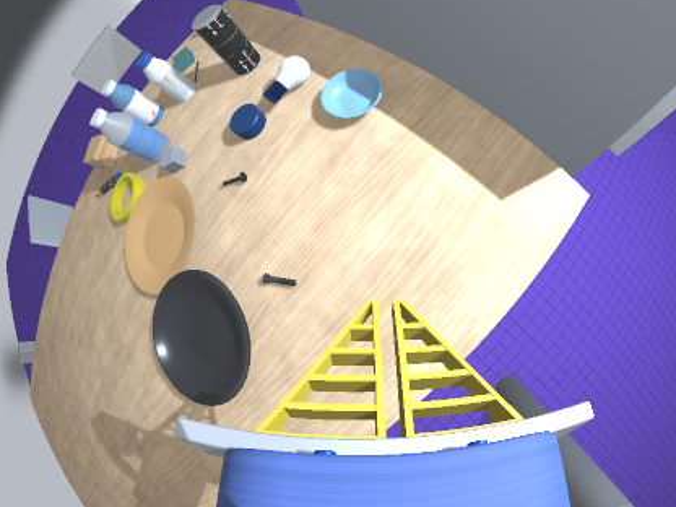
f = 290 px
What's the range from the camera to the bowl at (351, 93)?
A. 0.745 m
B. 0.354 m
B. 0.354 m
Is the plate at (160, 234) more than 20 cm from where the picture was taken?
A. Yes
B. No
A. Yes
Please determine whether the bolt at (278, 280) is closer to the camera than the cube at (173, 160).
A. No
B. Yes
B. Yes
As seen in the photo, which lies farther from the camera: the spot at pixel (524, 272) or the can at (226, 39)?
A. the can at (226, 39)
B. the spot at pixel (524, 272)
A. the can at (226, 39)
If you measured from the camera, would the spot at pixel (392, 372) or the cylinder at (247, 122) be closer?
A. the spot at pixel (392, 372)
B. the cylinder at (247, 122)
A. the spot at pixel (392, 372)
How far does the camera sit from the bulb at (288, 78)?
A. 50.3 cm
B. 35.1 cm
B. 35.1 cm
